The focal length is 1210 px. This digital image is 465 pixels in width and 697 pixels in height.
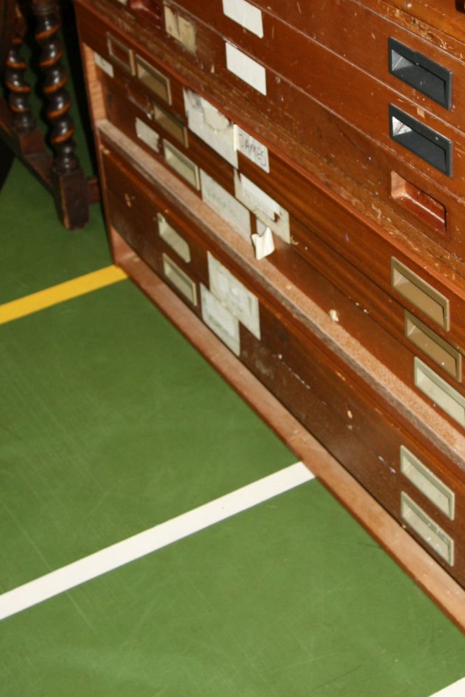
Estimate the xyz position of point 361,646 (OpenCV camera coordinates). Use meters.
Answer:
(0.26, 0.59, 2.46)

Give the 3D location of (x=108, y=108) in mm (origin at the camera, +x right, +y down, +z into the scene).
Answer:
(-334, -644, 3243)

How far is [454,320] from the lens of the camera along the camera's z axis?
2.00 m

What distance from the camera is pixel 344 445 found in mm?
2571

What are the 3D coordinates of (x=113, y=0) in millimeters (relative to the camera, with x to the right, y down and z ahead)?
(-290, -840, 2897)

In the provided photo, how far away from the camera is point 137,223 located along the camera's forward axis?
3.27 metres

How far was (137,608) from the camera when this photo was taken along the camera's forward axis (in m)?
2.58

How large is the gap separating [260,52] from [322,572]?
1094 mm

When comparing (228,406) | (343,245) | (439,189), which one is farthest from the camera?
(228,406)

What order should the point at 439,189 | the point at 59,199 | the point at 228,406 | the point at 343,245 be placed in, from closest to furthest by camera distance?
the point at 439,189, the point at 343,245, the point at 228,406, the point at 59,199

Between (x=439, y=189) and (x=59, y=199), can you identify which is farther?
(x=59, y=199)

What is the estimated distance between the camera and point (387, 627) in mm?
2485

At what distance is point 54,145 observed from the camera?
3628 mm

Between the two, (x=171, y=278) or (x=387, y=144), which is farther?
(x=171, y=278)

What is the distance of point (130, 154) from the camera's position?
314cm

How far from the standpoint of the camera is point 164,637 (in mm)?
2519

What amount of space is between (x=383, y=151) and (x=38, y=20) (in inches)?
69.2

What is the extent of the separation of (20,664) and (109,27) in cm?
149

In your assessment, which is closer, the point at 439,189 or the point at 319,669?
the point at 439,189

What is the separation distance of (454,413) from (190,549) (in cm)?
80

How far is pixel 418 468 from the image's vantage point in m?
2.30

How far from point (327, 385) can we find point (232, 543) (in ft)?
1.42

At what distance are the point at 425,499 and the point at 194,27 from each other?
1076mm
